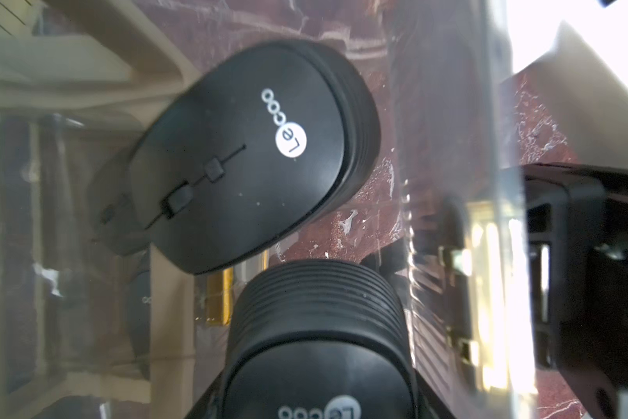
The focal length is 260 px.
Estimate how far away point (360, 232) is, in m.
0.276
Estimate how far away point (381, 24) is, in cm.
26.2
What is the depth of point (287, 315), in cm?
6.9
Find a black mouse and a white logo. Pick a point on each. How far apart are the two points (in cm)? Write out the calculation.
Black mouse: pixel (260, 150), depth: about 8.4 cm
White logo: pixel (340, 415), depth: about 6.5 cm
Offset across the image: about 7.1 cm
Depth offset = 8.4 - 6.5 = 1.9 cm
Straight-line distance = sqrt(offset across the image^2 + depth offset^2) = sqrt(7.1^2 + 1.9^2) = 7.3 cm
